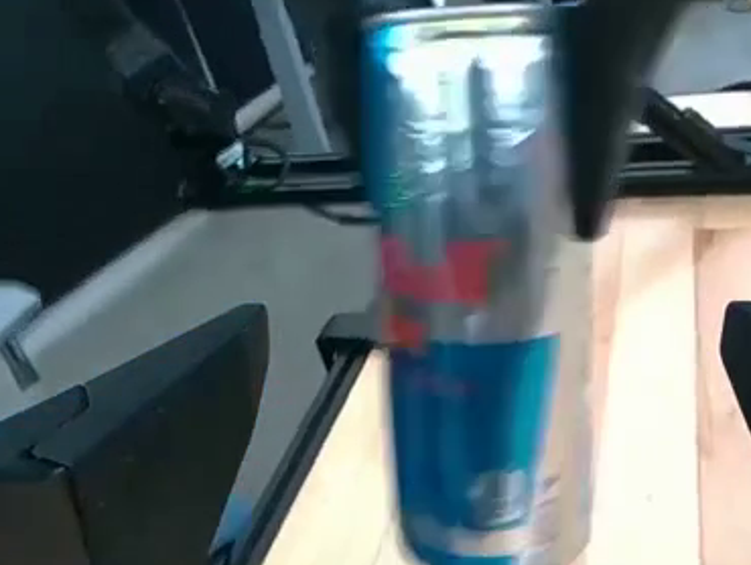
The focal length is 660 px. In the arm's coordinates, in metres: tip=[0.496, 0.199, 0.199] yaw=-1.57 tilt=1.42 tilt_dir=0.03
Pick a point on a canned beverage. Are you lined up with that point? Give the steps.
Canned beverage: pixel (490, 362)
Where the gripper would land, going straight down: (545, 546)
Error right in the image ≈ -0.005 m
Error up in the image ≈ 0.016 m
Image right, in the arm's axes = (cos(yaw), sin(yaw)) = (cos(-1.57), sin(-1.57)) = (0.001, -1.000)
Image up, in the arm's axes = (-sin(yaw), cos(yaw)) = (1.000, 0.001)
Move = error right × image right + error up × image up = -0.005 × (0.001, -1.000) + 0.016 × (1.000, 0.001) = (0.016, 0.005) m
Target = tip + move = (0.496, 0.199) + (0.016, 0.005) = (0.512, 0.204) m
Distance to move = √(0.016² + 0.005²) = 0.017 m
Lined up (within 0.02 m)? 0.017 < 0.02, so yes
